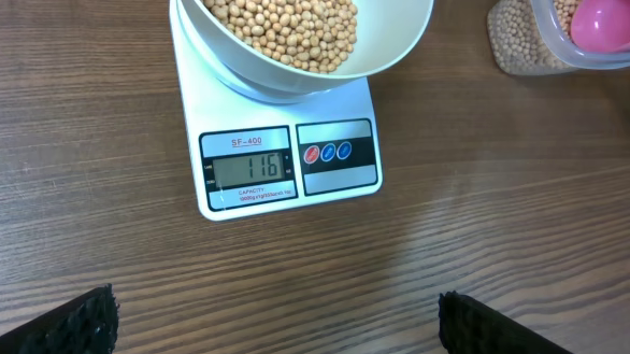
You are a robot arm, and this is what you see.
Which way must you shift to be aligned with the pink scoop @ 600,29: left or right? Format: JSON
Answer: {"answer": "right"}
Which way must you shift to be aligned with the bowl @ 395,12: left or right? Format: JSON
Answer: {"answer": "right"}
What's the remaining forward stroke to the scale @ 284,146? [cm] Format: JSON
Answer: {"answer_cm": 17.9}
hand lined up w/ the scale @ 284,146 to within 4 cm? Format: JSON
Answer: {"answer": true}
